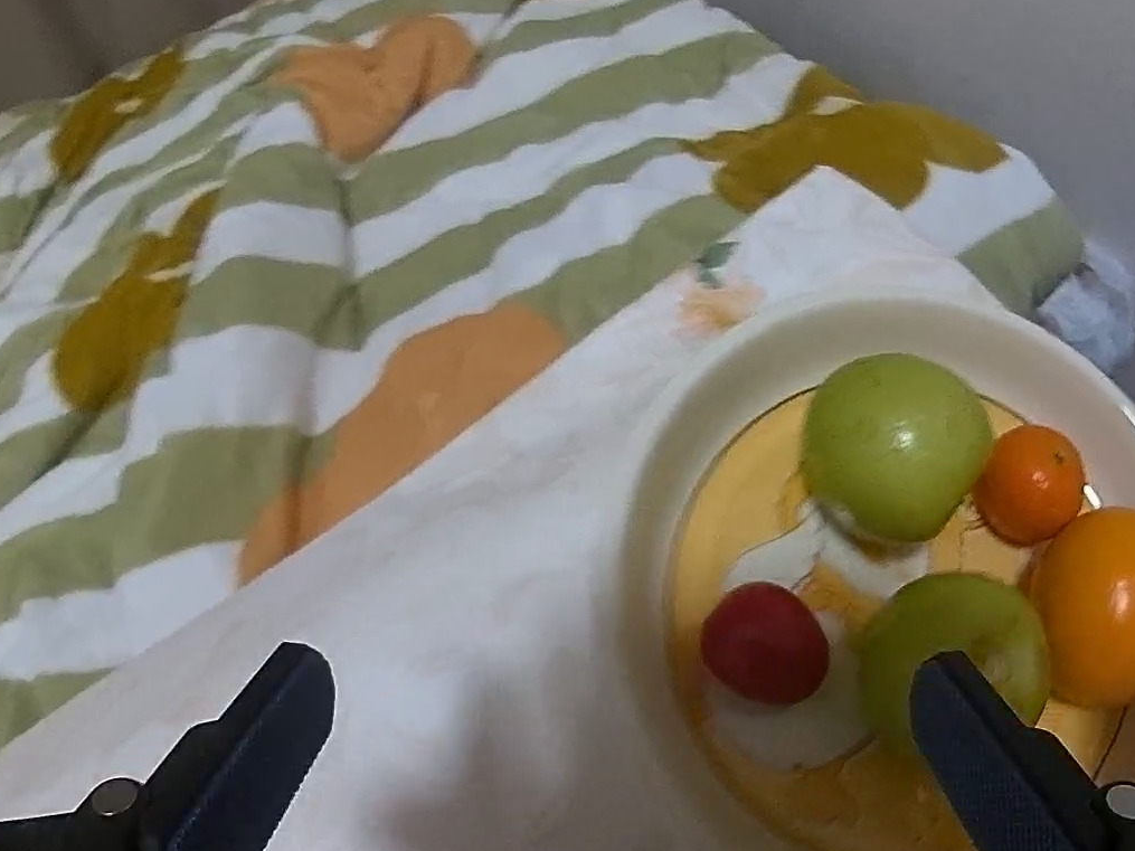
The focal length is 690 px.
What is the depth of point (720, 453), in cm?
21.2
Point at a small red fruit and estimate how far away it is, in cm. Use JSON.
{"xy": [763, 646], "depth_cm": 16.4}
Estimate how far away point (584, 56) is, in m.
0.62
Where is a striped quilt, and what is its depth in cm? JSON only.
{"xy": [191, 303], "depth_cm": 40.5}
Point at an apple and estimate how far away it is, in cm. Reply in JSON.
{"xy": [899, 440], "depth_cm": 16.8}
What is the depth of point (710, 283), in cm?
25.9
